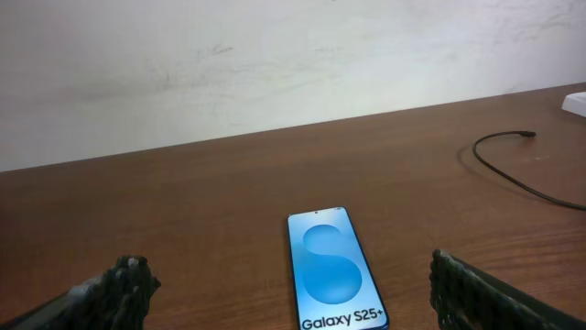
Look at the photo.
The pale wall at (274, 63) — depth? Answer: The camera sees the pale wall at (274, 63) at a depth of 0.571 metres.
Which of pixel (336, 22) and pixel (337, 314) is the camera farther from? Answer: Of pixel (336, 22) and pixel (337, 314), the one with the larger depth is pixel (336, 22).
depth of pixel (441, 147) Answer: The distance between the lens and pixel (441, 147) is 0.492 metres.
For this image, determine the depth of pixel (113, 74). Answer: Pixel (113, 74) has a depth from the camera of 0.551 metres.
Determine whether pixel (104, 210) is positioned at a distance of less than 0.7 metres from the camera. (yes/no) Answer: yes
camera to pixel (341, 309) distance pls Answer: Pixel (341, 309) lies at roughly 0.261 metres from the camera.
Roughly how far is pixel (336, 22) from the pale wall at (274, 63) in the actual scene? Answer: The distance from pixel (336, 22) to the pale wall at (274, 63) is 0.137 metres.
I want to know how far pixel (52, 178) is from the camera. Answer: In this image, the depth of pixel (52, 178) is roughly 0.563 metres.
